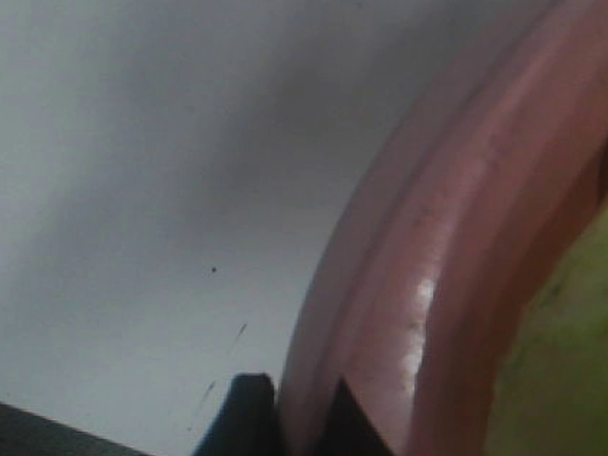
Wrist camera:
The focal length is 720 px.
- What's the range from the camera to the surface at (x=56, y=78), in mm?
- Roughly 202 mm.
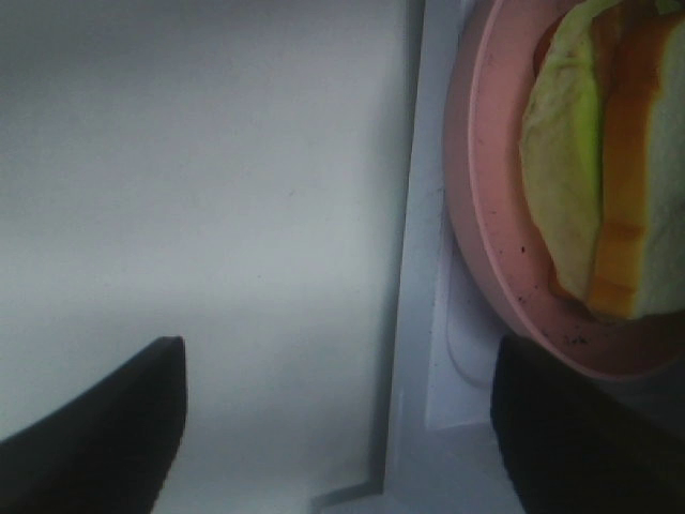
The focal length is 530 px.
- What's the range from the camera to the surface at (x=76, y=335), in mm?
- Roughly 214 mm.
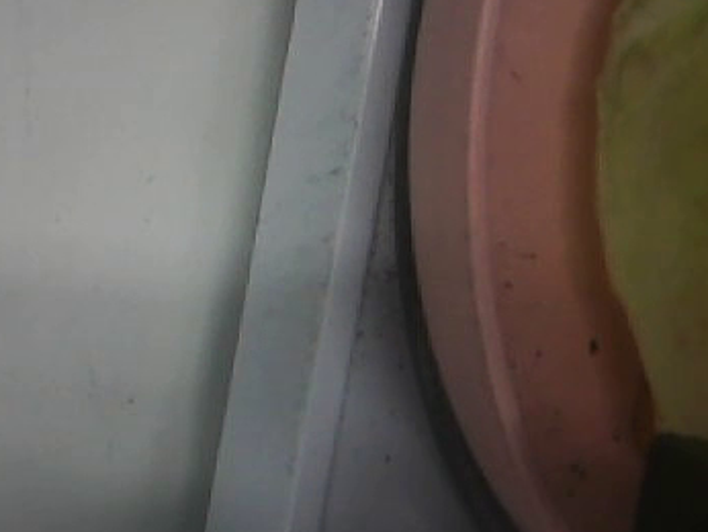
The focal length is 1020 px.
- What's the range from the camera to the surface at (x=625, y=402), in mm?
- Roughly 203 mm.
